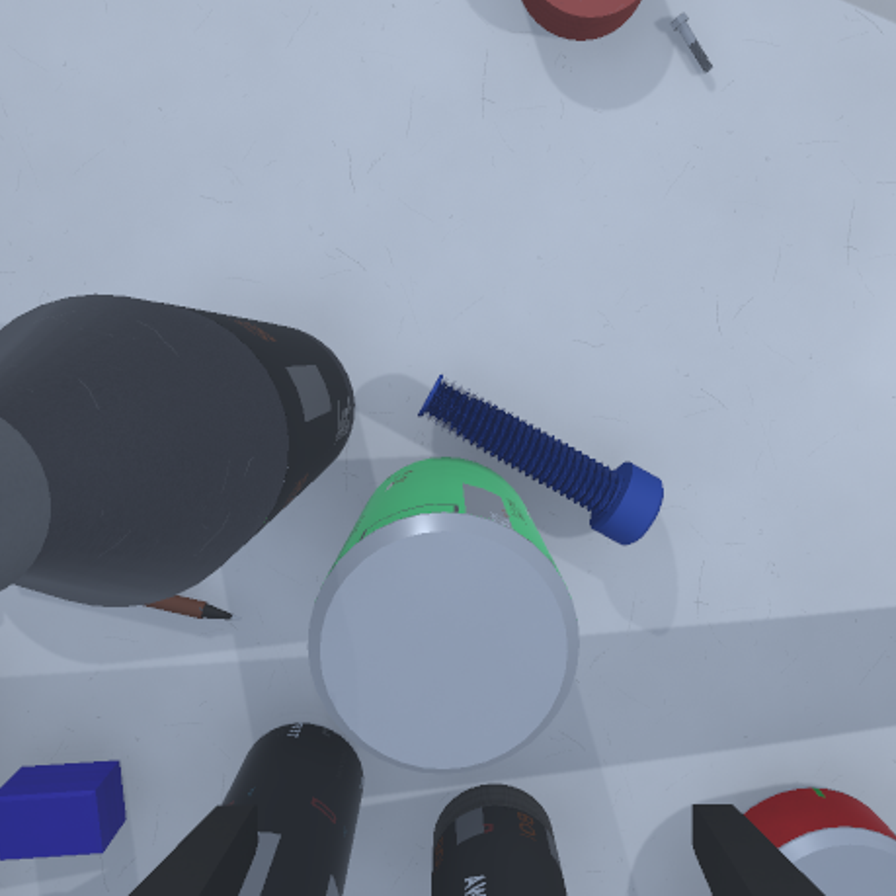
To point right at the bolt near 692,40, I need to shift 9 cm to the right and 22 cm up.
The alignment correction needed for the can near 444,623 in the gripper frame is 1 cm to the left and 2 cm up.
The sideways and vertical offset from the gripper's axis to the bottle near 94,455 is 6 cm to the left and 7 cm up.
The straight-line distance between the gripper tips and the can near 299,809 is 14 cm.
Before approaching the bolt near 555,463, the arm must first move 3 cm to the right and 5 cm up.
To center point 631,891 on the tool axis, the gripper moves 7 cm to the right and 15 cm down.
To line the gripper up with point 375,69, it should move 4 cm to the left and 21 cm up.
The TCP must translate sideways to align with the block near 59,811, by 17 cm to the left.
